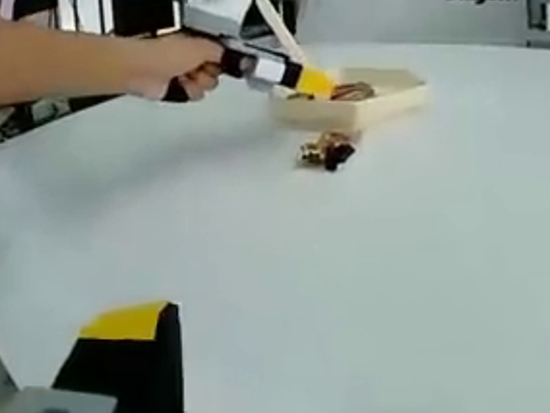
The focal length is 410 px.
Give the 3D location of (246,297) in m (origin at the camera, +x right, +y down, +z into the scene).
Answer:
(-0.018, 0.051, 0.229)

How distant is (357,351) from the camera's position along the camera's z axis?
180mm

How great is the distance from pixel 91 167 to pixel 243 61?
226 millimetres

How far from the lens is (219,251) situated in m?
0.274

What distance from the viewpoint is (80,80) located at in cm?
34.5

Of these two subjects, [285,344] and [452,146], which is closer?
[285,344]

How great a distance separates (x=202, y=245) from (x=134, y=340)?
18.4 centimetres

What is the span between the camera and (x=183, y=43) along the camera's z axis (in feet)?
1.239

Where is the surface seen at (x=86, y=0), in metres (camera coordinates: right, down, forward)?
(-2.812, -2.561, 4.743)

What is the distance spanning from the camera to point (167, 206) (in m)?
0.345

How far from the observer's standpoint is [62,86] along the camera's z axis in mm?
340

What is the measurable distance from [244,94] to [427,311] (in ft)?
1.869

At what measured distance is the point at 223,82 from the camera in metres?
0.822

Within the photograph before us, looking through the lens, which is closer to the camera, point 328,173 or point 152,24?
point 328,173

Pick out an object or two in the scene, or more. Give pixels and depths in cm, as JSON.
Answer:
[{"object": "tray", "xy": [384, 97], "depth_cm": 42.4}]

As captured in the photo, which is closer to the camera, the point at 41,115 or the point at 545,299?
the point at 545,299

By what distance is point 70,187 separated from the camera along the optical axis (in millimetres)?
412

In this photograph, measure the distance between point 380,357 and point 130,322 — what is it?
0.114 metres
